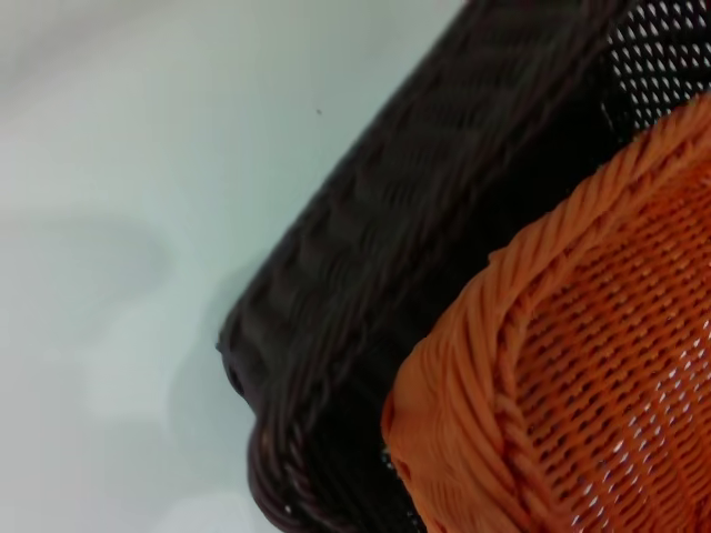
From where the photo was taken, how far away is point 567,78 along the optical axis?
21.9cm

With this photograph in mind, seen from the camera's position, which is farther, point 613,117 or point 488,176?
point 613,117

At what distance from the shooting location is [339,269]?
0.776 ft

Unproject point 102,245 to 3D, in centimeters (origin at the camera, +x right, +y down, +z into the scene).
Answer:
(-10.1, -0.9, 26.2)

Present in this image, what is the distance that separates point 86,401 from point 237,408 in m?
0.067

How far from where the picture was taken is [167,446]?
30.0 centimetres

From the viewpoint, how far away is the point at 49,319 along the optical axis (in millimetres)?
259

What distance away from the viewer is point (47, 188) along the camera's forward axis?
246 millimetres

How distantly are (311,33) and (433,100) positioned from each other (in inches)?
2.36

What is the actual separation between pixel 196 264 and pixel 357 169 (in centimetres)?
7.9

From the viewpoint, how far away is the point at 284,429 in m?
0.203

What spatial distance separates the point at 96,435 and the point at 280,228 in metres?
0.115

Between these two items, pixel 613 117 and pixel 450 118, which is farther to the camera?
pixel 613 117

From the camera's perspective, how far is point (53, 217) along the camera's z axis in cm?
25.0

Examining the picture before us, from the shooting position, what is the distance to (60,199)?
25.0 centimetres

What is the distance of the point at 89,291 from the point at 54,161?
51 millimetres

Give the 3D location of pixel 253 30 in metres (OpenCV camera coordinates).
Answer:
(-0.043, -0.094, 0.268)

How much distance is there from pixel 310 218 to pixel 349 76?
65 mm

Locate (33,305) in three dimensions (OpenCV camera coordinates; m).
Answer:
(-0.123, 0.014, 0.255)

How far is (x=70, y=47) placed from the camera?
0.780 feet
